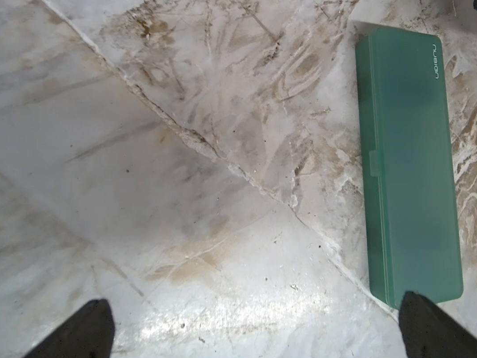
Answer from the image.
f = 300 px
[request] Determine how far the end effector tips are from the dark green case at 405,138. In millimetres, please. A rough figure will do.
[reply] 176 millimetres.
